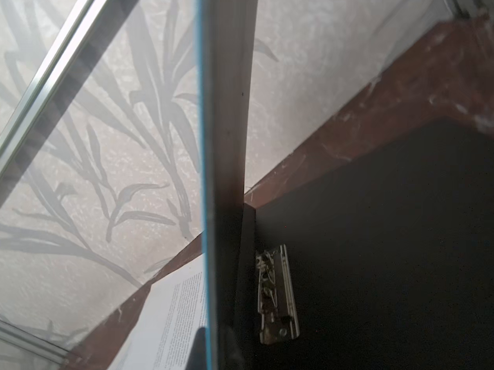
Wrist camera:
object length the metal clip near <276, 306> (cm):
11.3
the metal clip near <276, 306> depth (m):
0.309
